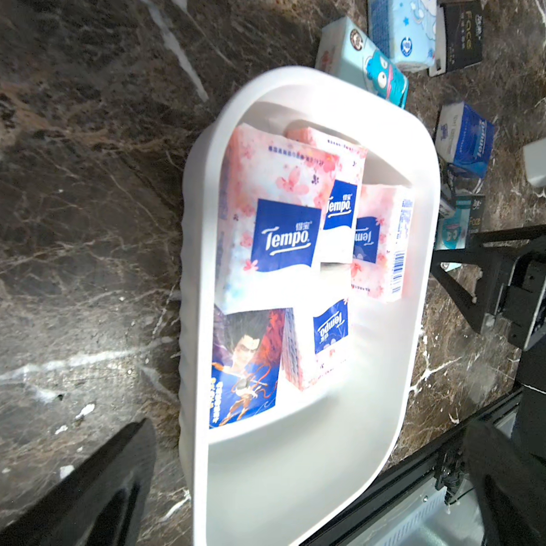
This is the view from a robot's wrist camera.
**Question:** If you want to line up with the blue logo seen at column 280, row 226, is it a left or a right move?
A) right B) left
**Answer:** B) left

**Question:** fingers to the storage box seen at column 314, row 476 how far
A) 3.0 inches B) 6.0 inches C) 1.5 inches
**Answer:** B) 6.0 inches

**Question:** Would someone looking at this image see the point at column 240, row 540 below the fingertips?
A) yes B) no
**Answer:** A) yes

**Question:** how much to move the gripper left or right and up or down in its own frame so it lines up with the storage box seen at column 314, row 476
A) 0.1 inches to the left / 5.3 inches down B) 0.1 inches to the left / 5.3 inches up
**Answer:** A) 0.1 inches to the left / 5.3 inches down

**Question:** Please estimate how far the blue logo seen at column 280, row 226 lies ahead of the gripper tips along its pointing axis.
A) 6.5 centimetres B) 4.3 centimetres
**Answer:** A) 6.5 centimetres

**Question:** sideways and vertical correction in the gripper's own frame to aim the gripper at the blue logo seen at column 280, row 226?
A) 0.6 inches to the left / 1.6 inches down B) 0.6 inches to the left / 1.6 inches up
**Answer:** B) 0.6 inches to the left / 1.6 inches up

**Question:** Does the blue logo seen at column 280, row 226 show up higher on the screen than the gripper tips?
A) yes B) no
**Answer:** A) yes

